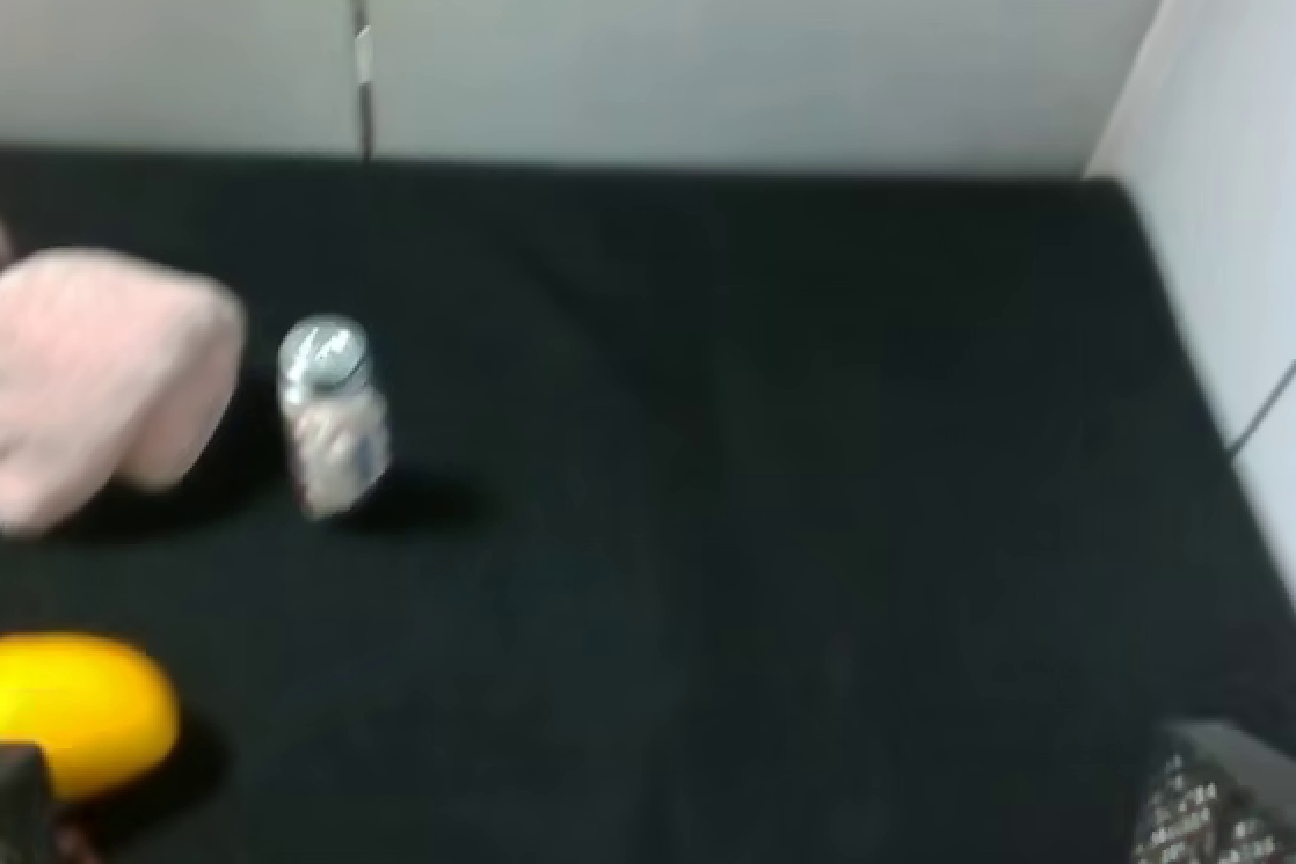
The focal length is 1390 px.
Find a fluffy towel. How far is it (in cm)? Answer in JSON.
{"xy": [98, 360], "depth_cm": 53.3}
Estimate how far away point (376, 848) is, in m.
0.490
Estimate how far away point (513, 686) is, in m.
0.535
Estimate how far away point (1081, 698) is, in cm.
55.0
